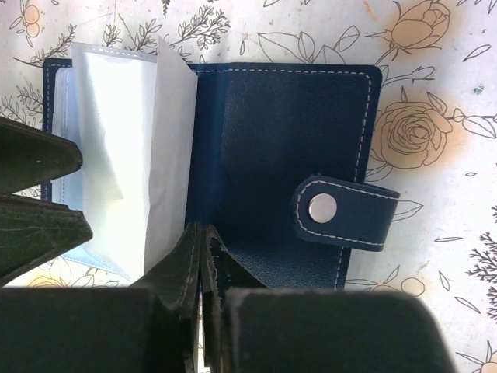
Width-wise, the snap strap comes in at 0.020 m.
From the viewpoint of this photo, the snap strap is 0.105 m away.
